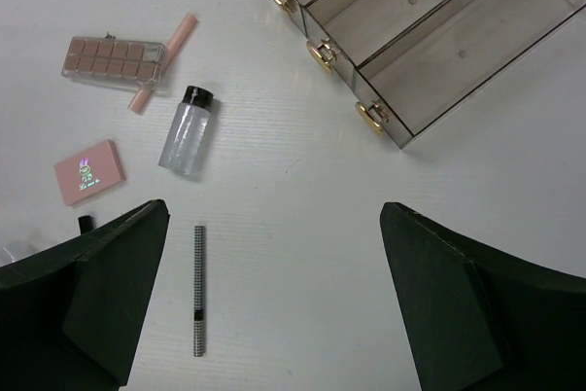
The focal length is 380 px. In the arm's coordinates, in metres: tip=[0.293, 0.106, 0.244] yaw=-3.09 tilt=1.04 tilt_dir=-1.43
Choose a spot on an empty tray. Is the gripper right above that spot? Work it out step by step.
Empty tray: at (491, 72)
Spot straight below the gripper: (315, 218)
Error right in the picture ≈ 0.179 m
Error up in the picture ≈ 0.141 m
Picture right, in the arm's axes = (cos(yaw), sin(yaw)) = (cos(-3.09), sin(-3.09)) = (-0.999, -0.052)
Picture up, in the arm's axes = (-sin(yaw), cos(yaw)) = (0.052, -0.999)
Move = error right * picture right + error up * picture up = 0.179 * (-0.999, -0.052) + 0.141 * (0.052, -0.999) = (-0.171, -0.150) m
Goal = tip + move = (0.293, 0.106) + (-0.171, -0.150) = (0.122, -0.044) m
Distance to move = sqrt((-0.171)^2 + (-0.150)^2) = 0.227 m
Lined up (within 0.02 m)? 0.227 >= 0.02, so no
